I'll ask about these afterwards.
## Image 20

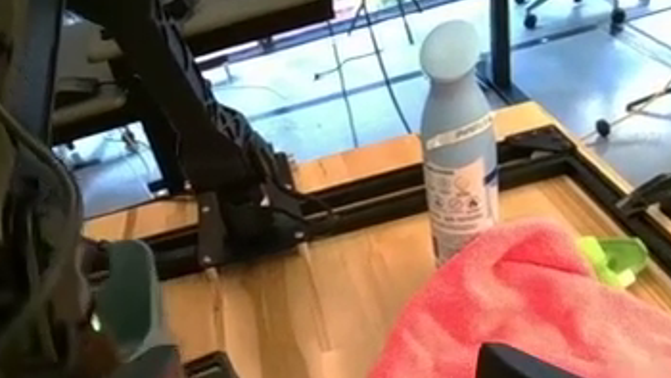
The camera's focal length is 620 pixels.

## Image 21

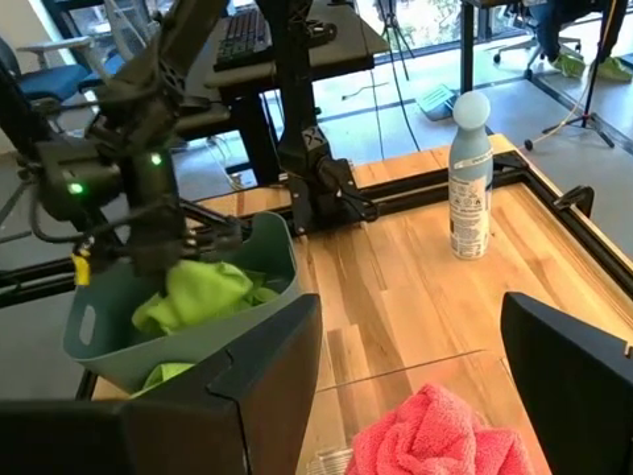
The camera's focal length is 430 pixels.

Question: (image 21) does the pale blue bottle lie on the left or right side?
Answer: Right.

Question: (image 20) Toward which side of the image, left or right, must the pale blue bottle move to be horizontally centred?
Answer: Left.

